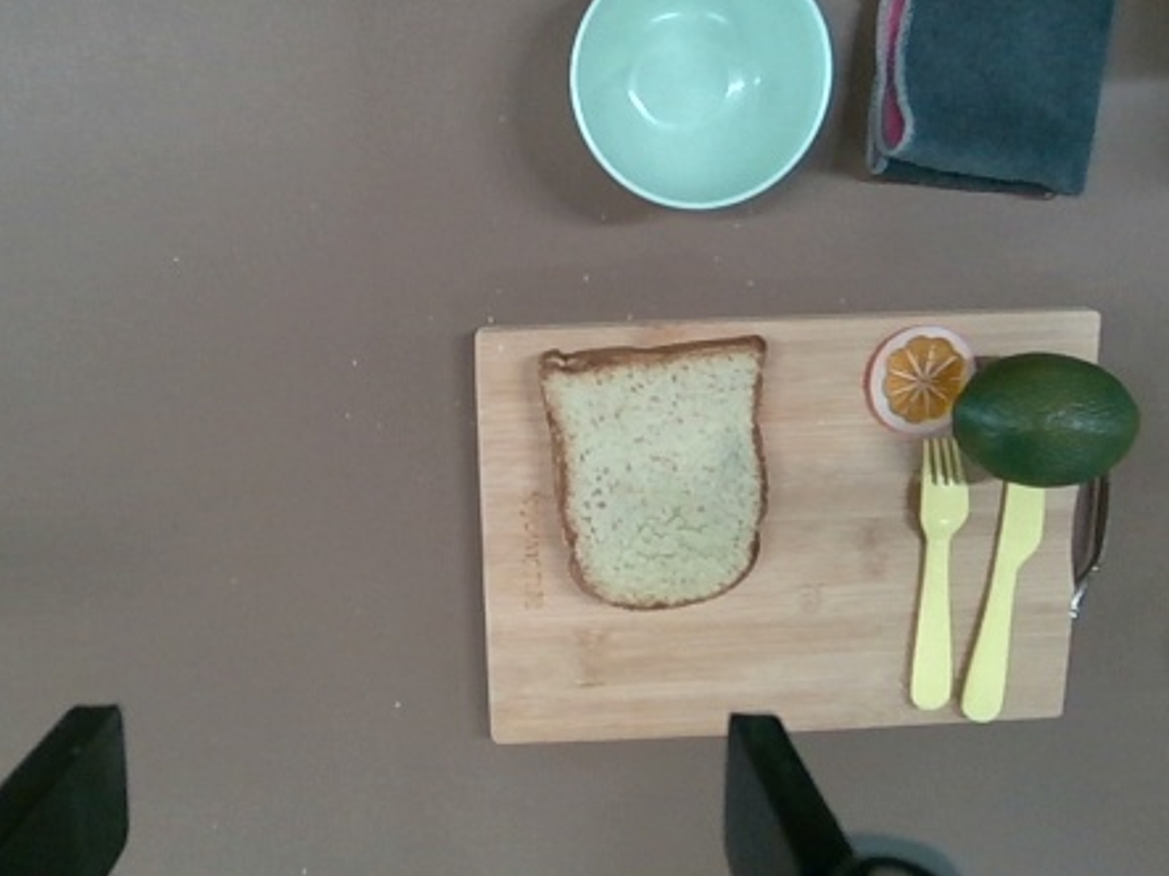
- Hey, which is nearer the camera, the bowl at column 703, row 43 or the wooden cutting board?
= bowl
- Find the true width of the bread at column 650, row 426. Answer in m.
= 0.110
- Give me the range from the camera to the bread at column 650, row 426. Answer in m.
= 0.538
